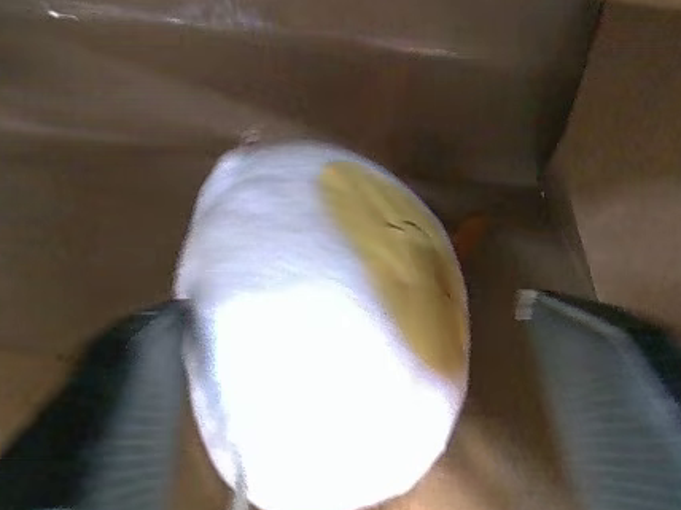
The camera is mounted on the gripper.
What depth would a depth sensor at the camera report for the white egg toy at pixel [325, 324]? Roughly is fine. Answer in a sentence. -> That's 10 cm.
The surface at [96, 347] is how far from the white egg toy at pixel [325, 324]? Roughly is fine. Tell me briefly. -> Best guess: 3 cm.
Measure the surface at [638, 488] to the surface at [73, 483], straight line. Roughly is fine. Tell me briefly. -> Straight line: 6 cm.
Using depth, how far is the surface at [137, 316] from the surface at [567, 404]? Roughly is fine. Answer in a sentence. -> It's about 6 cm.
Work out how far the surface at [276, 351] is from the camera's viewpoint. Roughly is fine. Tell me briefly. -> Approximately 10 cm.
